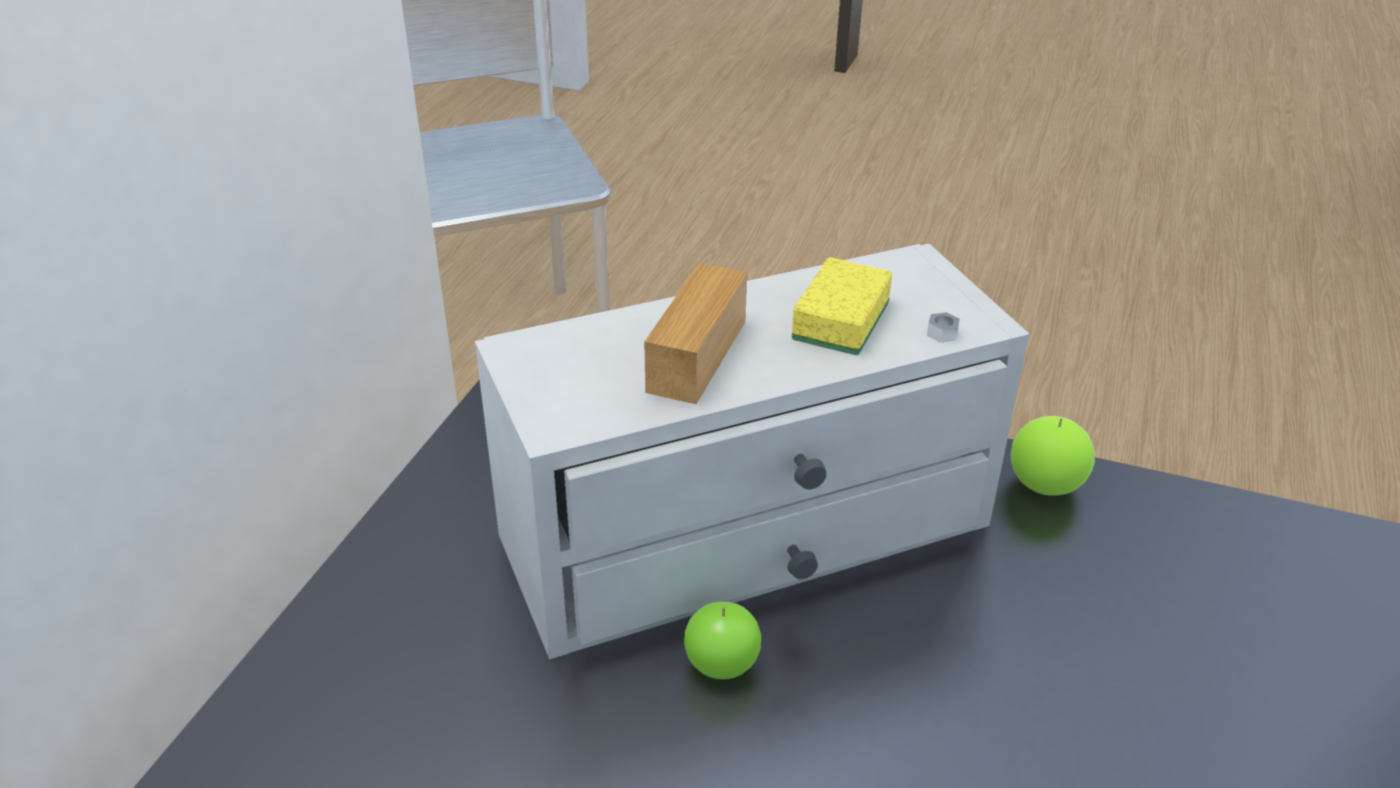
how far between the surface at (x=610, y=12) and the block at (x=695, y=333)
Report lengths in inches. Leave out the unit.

150.8

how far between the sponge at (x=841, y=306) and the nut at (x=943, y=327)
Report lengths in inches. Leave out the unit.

3.6

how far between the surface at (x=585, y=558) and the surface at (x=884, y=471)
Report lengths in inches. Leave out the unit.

11.2

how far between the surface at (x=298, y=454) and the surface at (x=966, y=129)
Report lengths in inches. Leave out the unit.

114.6

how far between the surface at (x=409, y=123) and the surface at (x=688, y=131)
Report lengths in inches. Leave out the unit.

96.5

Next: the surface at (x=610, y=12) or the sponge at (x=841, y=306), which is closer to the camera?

sponge at (x=841, y=306)

